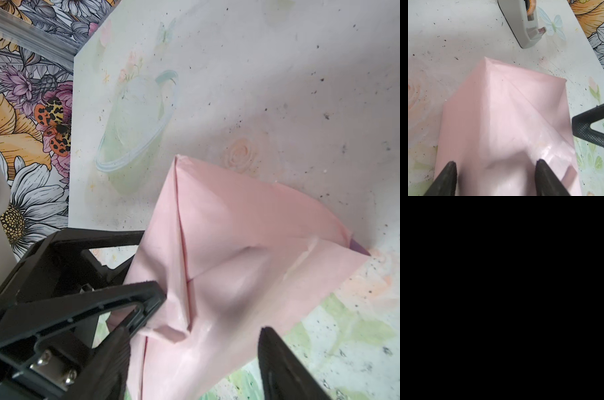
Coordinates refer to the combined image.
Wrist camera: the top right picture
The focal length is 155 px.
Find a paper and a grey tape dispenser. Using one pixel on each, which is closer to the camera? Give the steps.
Paper: at (501, 121), depth ≈ 9.3 cm
Grey tape dispenser: at (519, 16), depth ≈ 30.7 cm
Comparison: 9.3 < 30.7
Answer: paper
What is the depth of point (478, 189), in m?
0.077
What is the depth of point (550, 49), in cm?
38.8
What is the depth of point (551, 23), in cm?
43.1
